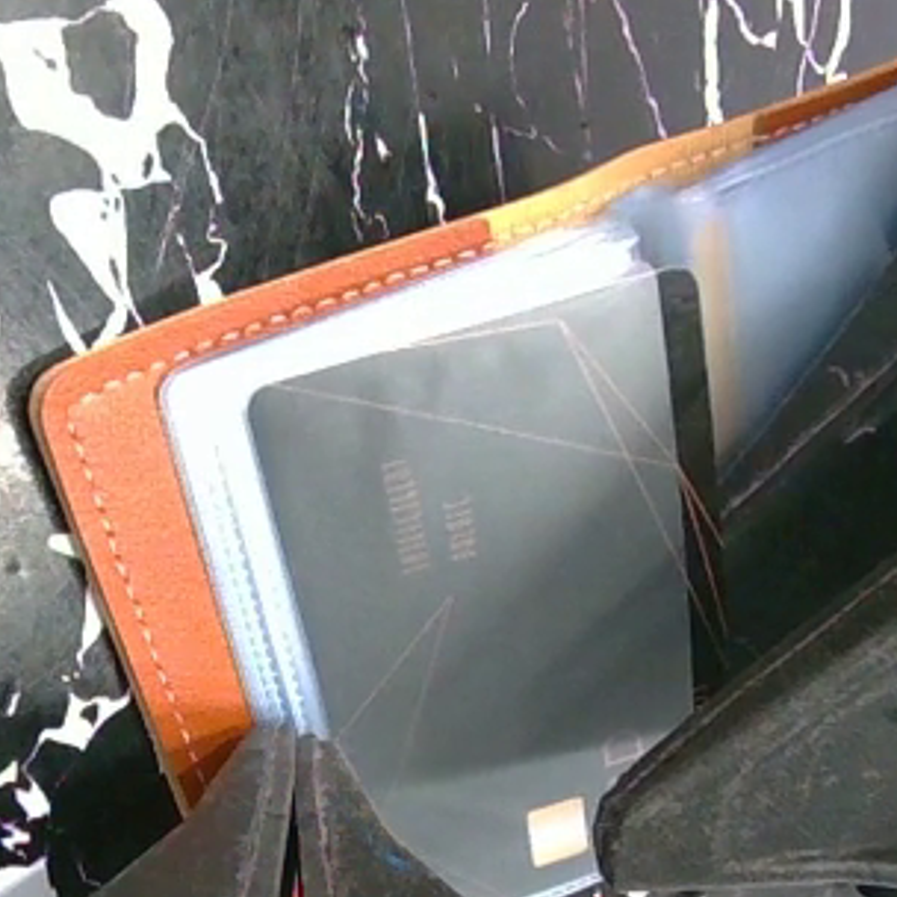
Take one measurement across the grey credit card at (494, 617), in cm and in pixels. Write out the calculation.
True span ≈ 5.4 cm
Edges: (317, 668), (717, 555)
Apparent span = √((717 - 317)² + (668 - 555)²) = 416 px
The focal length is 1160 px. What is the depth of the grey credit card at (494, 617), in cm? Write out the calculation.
Distance = focal length · true span / apparent span = 1160 · 5.4 / 416 = 15.1 cm
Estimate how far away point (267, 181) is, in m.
0.137
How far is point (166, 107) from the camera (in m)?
0.125
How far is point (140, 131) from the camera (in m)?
0.124
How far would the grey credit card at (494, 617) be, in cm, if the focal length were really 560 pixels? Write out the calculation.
Distance = focal length · true span / apparent span = 560 · 5.4 / 416 = 7.3 cm
